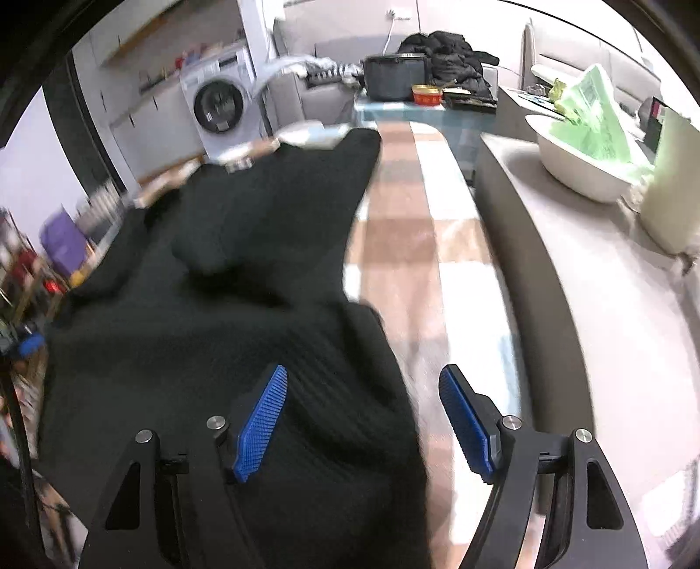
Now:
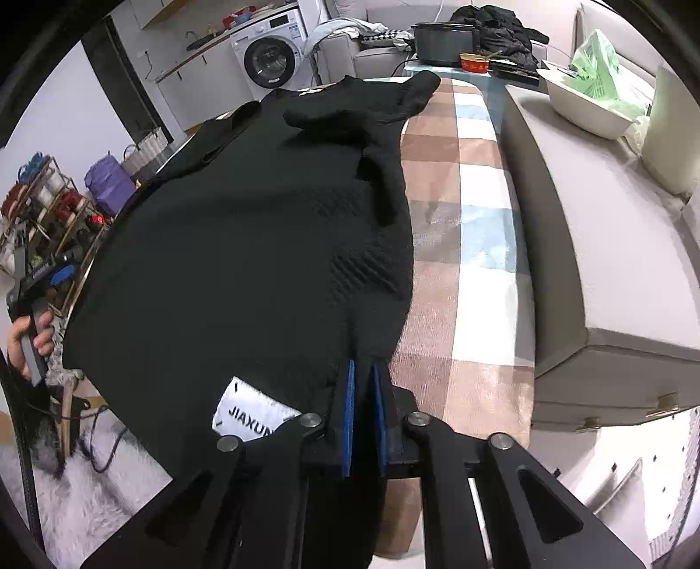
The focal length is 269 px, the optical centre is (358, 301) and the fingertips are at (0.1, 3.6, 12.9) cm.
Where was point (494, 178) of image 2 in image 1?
[484, 283]
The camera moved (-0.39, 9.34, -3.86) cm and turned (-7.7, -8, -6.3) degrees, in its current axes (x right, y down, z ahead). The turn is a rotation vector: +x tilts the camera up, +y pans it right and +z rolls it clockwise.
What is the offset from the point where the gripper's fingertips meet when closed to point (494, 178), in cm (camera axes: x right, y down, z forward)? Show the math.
Same point in image 1: (484, 283)
Lens distortion: too large to triangulate
Estimated depth ≈ 21.6 cm
Right of the camera ≈ 13.1 cm
Down from the camera ≈ -11.8 cm
Offset = (right, down, depth) - fingertips = (13.1, -11.8, 21.6) - (0.1, 3.6, 12.9) = (13.0, -15.4, 8.7) cm
Would closing now pinch that exact spot? no
